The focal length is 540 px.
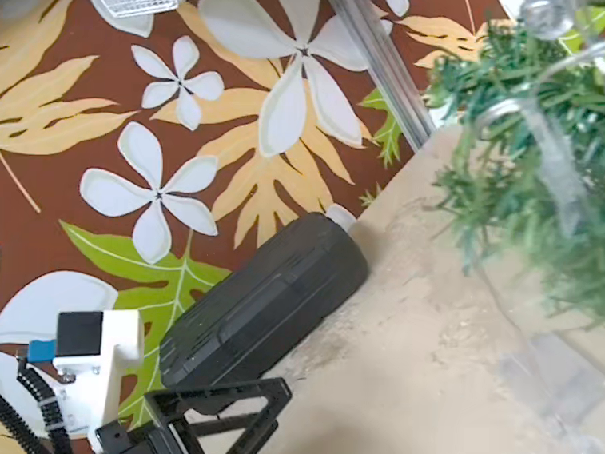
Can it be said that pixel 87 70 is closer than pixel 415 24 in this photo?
Yes

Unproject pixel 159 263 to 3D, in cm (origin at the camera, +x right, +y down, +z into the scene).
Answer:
(-16.1, 4.6, 72.7)

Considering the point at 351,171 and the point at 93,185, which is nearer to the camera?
the point at 93,185

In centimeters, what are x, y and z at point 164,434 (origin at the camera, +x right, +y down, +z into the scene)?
(-7.4, 10.9, 32.1)

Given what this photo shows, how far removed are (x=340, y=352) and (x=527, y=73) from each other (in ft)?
1.413

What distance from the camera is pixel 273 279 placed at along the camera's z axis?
63.4 cm

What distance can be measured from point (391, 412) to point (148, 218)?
0.397 meters

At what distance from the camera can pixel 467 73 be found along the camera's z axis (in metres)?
0.179

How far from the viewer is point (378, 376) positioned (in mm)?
494

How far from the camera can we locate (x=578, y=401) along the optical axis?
1.071 ft

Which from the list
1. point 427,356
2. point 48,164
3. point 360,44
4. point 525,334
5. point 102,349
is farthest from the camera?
point 360,44

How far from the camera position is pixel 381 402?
466mm

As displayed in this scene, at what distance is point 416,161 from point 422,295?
315 millimetres

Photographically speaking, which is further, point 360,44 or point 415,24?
point 360,44

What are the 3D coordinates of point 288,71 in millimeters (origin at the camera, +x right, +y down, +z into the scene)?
(-9, -192, 806)

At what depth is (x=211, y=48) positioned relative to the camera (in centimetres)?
75.8

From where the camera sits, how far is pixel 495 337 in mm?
429

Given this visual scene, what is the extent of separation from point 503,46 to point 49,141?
58.5 centimetres

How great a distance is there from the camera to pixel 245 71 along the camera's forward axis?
2.557ft

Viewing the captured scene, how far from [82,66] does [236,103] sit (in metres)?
0.166

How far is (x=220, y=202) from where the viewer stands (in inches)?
30.05

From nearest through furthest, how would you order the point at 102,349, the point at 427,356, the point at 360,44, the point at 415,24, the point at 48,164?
the point at 102,349 → the point at 427,356 → the point at 48,164 → the point at 415,24 → the point at 360,44

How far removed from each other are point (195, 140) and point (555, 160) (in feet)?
2.136
